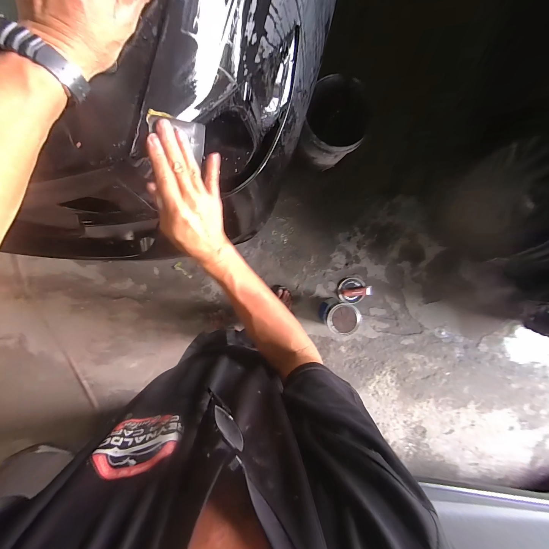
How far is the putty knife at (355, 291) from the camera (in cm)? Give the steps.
Edge pixels: (342, 294), (372, 290)
True size across the view ~ 16.3 cm
Apparent size = sqrt((372 - 342)**2 + (294 - 290)**2) = 30 px
Focal length ~ 240 px
Distance from the camera = focal length * true size / apparent size = 240 * 16.3 / 30 = 130.4 cm
